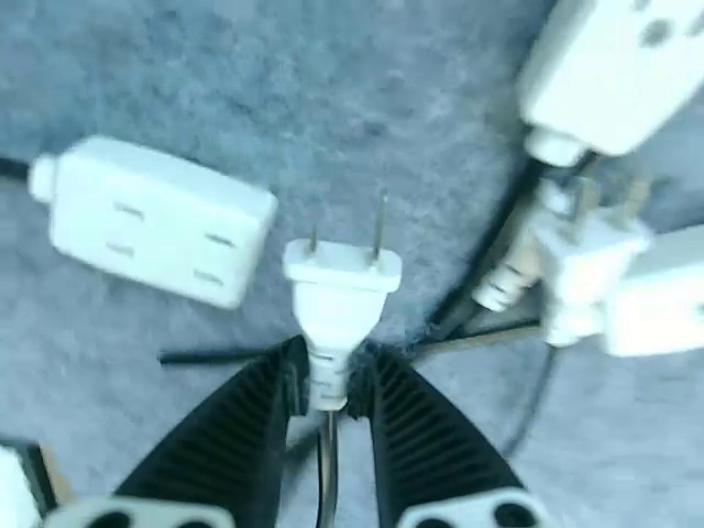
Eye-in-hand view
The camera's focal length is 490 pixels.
[INFO] the white outlet block len: 5.9cm
[INFO] true width of the white outlet block: 3.2cm
